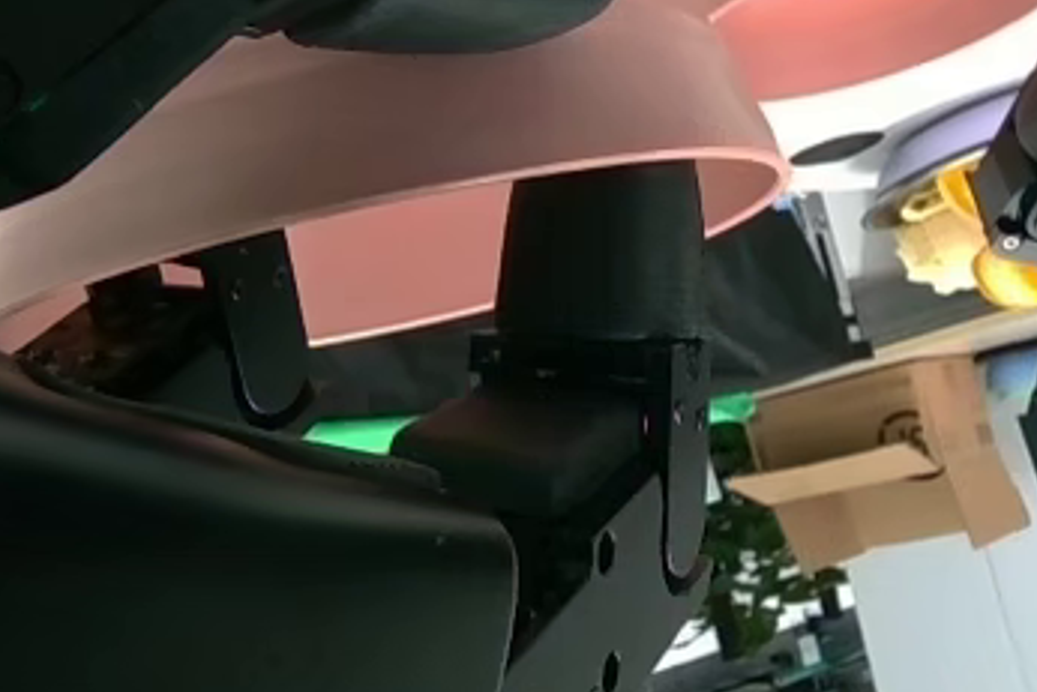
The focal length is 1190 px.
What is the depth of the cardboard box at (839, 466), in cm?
214.9
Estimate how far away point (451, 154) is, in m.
0.12
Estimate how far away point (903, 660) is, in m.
2.51
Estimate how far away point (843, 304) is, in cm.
114.0
